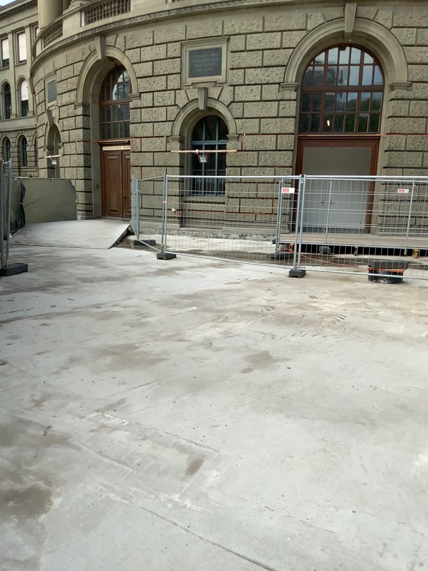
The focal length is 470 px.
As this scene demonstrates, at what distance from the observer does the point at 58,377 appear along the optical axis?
3.72 metres

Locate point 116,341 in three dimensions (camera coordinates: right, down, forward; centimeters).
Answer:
(-98, 57, 467)

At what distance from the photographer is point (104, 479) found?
7.81ft

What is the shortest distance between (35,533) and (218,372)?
2124 mm

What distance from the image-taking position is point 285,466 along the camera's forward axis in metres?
2.57

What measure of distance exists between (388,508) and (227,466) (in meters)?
0.81

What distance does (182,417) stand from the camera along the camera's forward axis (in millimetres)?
3100

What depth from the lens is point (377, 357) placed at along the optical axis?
4.50 m

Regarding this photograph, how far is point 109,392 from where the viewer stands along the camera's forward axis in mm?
3453

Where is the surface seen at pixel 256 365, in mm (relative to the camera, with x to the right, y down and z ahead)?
(363, 718, 4145)

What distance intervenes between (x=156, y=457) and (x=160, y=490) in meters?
0.31

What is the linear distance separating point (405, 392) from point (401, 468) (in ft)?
3.90

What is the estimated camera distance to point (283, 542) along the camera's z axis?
2.00 m

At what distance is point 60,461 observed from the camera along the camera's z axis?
2.53m

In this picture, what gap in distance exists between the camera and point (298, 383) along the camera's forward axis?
3770 millimetres

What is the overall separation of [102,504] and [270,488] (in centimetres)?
81

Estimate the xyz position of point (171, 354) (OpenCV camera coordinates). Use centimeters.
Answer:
(-40, 65, 435)
